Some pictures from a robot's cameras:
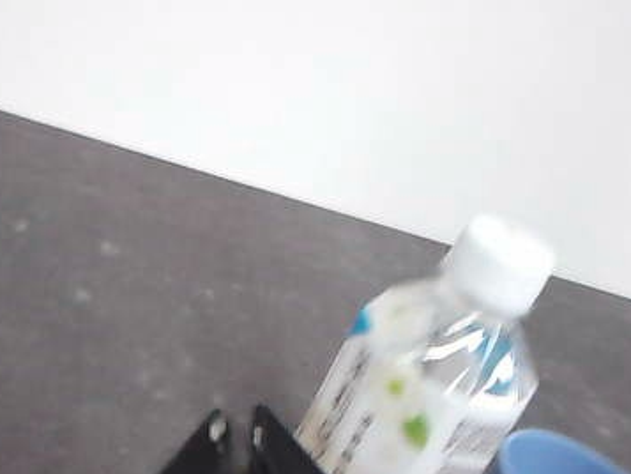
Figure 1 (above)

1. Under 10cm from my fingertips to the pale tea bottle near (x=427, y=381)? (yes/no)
No
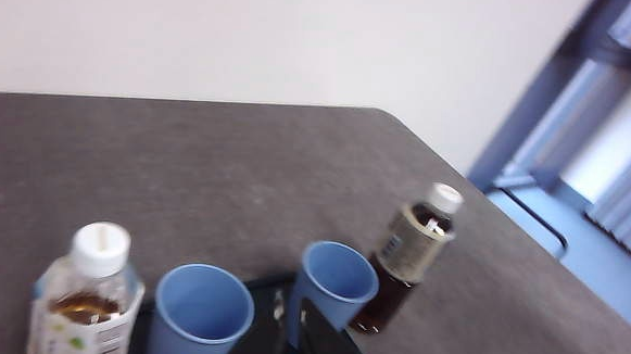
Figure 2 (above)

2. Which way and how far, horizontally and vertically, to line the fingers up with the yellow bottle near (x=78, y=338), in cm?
left by 13.3; down by 11.8
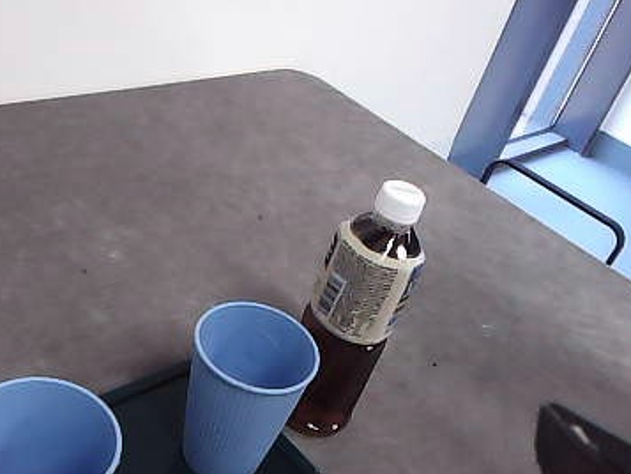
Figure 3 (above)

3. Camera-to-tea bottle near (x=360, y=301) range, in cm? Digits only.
55.3
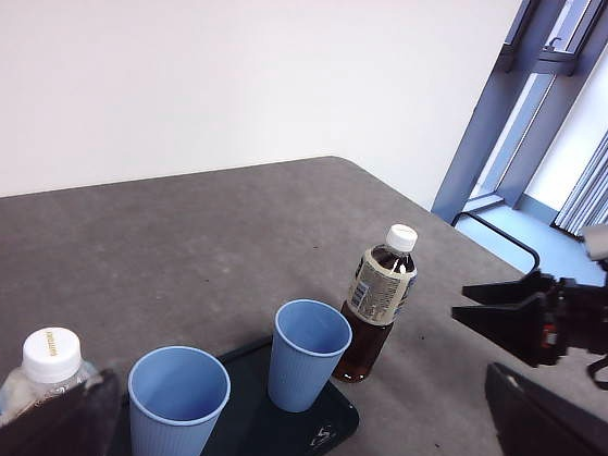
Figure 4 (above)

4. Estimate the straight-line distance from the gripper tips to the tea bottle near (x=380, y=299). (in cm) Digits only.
43.7
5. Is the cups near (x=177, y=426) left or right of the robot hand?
left
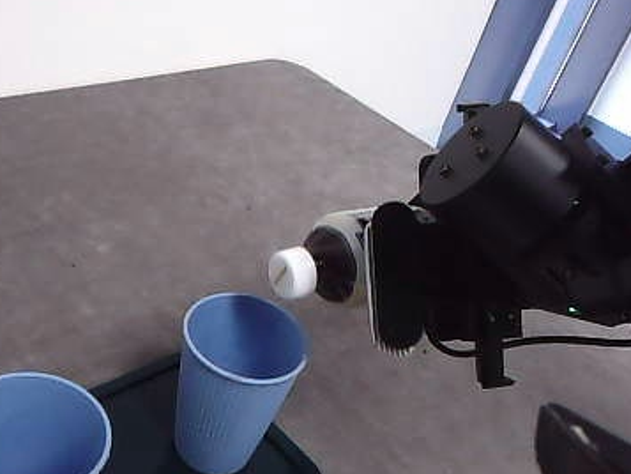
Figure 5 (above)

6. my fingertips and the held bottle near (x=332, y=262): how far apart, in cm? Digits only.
36.0
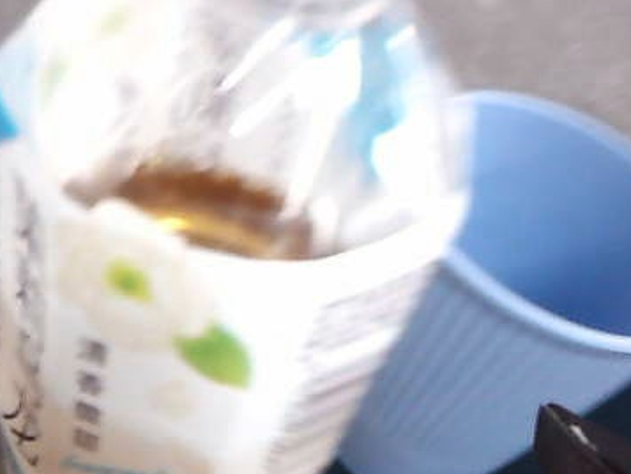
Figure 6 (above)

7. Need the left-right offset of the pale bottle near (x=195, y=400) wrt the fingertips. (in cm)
left by 0.7
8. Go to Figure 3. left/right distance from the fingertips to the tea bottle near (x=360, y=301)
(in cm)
right by 8.1
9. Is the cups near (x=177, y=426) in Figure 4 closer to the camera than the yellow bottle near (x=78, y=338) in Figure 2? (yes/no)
No
